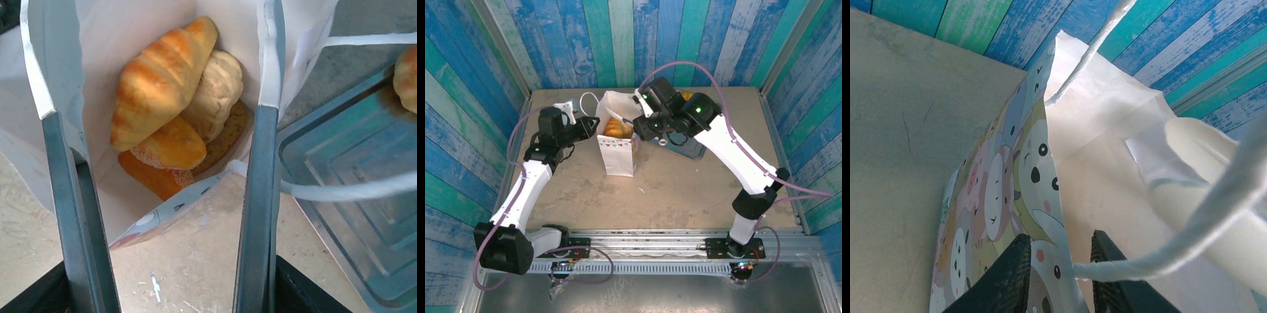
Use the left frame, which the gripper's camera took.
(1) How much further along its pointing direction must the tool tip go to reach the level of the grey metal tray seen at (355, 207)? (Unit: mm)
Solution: 248
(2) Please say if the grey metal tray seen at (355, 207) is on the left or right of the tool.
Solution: right
